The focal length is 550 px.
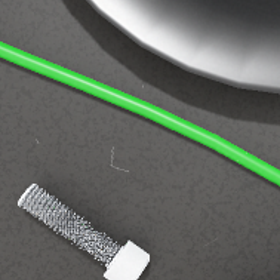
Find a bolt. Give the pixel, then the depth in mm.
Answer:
[68, 224], 234 mm

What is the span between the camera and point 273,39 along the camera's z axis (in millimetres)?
220

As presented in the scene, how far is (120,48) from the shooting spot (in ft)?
0.791

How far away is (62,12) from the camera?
0.797 ft

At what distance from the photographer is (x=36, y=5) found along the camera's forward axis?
244 mm

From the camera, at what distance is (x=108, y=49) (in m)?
0.242

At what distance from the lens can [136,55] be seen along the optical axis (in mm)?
241

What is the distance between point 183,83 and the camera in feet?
0.785

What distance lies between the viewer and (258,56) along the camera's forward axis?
21.8cm
